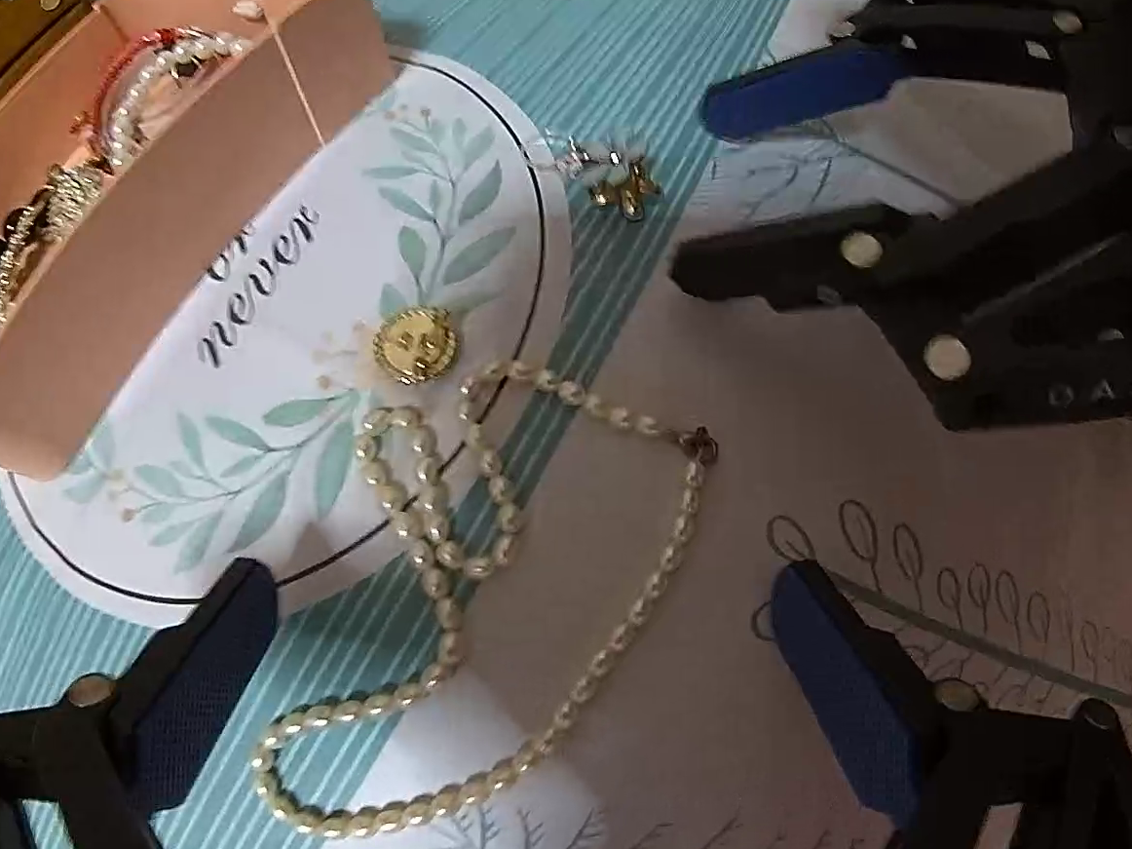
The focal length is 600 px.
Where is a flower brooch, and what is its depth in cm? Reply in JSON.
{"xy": [613, 174], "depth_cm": 15.6}
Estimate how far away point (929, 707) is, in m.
0.060
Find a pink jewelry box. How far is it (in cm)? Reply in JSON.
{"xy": [151, 244], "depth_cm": 13.3}
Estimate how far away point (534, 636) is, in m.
0.114
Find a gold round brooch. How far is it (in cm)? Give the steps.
Position in the image: (415, 346)
Endpoints: (373, 356), (458, 334)
Apparent size = sqrt((458 - 373)**2 + (356 - 334)**2) = 88 px
True size ~ 2.1 cm
Distance from the camera = focal length * true size / apparent size = 600 * 2.1 / 88 = 14.3 cm
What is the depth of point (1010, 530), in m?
0.111
